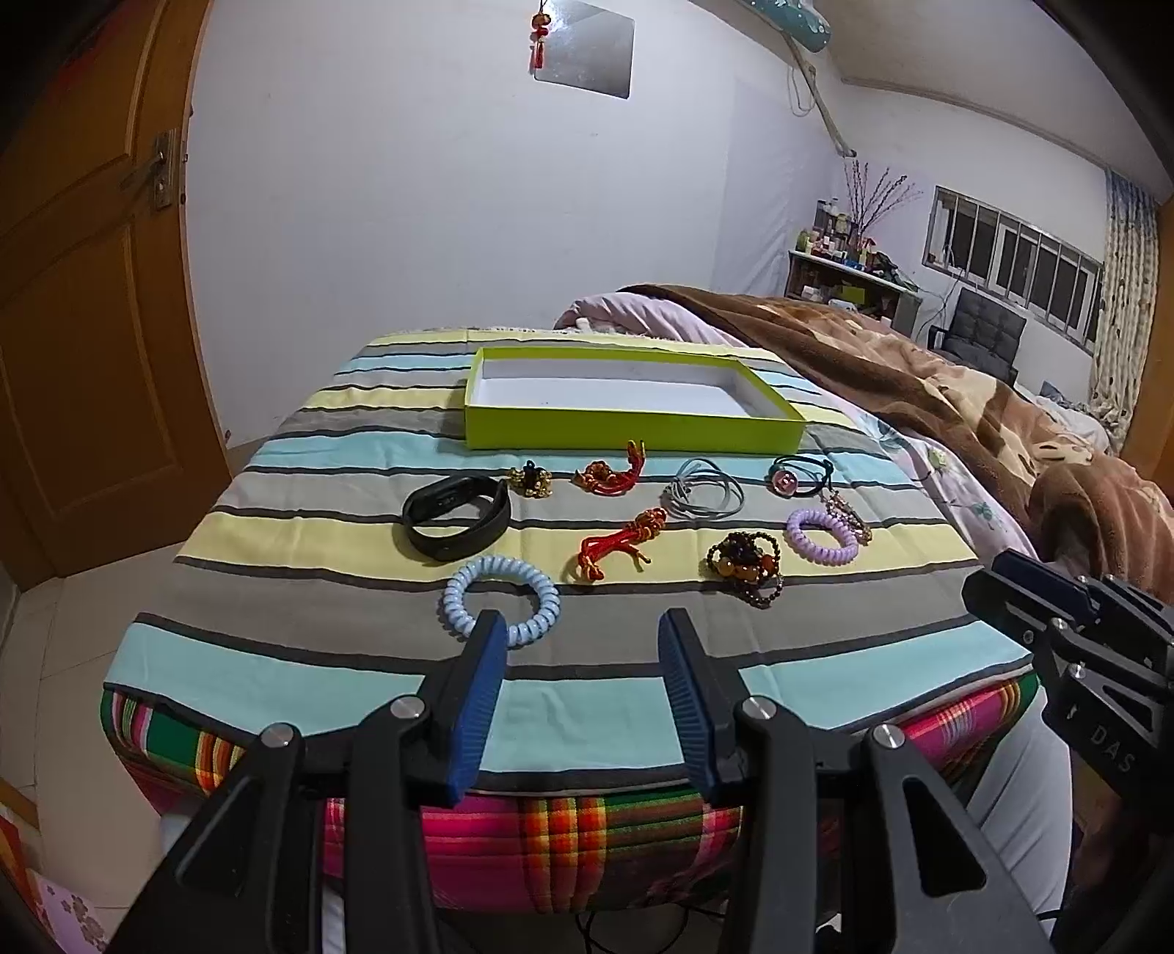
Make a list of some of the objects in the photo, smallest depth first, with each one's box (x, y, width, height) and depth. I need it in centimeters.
1. light blue coil bracelet: [442, 555, 119, 94], 19.3 cm
2. brown beaded bracelet: [706, 531, 77, 78], 23.0 cm
3. black fitness band: [402, 476, 109, 86], 25.7 cm
4. red string bracelet: [577, 507, 91, 75], 26.1 cm
5. purple coil hair tie: [785, 509, 74, 57], 26.2 cm
6. red string bracelet: [572, 440, 74, 56], 30.6 cm
7. black cord bracelet: [768, 454, 66, 44], 31.5 cm
8. green box: [464, 345, 342, 111], 41.5 cm

